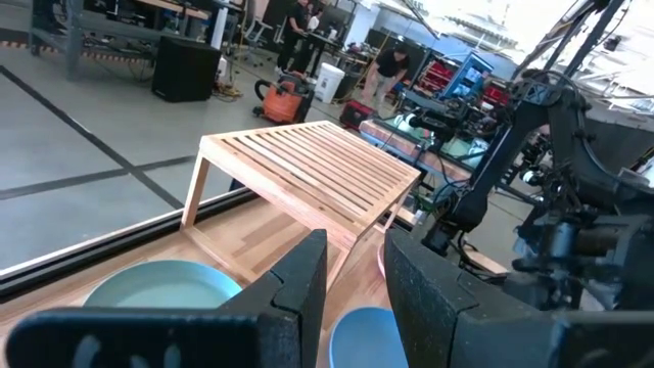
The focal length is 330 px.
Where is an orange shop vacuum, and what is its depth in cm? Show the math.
Position in the image: (287, 100)
Edge pixels: (260, 99), (312, 99)
Apparent span = 312 - 260 = 52 px
Physical span: about 57.4 cm
Distance from the camera = focal length * physical span / apparent span = 330 * 57.4 / 52 = 364.3 cm
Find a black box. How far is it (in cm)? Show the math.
Position in the image: (187, 57)
Edge pixels: (180, 101), (191, 41)
Apparent span = sqrt((191 - 180)^2 + (101 - 41)^2) = 61 px
Physical span: about 58.8 cm
Distance from the camera = focal length * physical span / apparent span = 330 * 58.8 / 61 = 318.1 cm
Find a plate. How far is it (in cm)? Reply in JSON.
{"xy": [159, 284], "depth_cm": 42.1}
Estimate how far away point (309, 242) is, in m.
0.09
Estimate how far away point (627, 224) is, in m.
0.38
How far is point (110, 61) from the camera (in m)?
3.59
